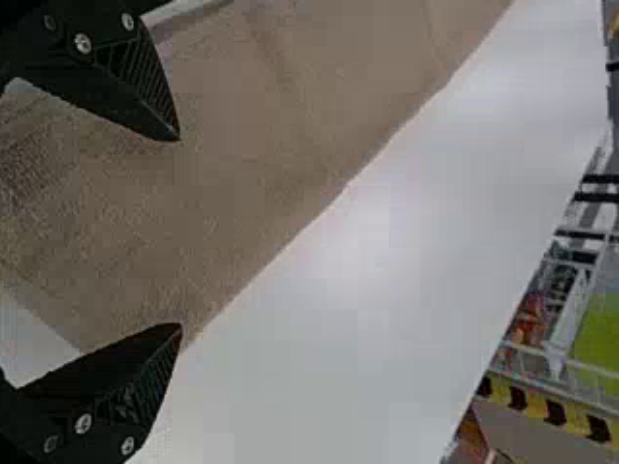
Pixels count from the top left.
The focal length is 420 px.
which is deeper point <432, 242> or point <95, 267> point <432, 242>
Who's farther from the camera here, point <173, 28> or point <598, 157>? point <598, 157>
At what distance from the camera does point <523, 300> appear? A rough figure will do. 175 cm
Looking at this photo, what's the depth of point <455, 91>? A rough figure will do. 48 cm
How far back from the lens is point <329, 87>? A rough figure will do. 33 cm
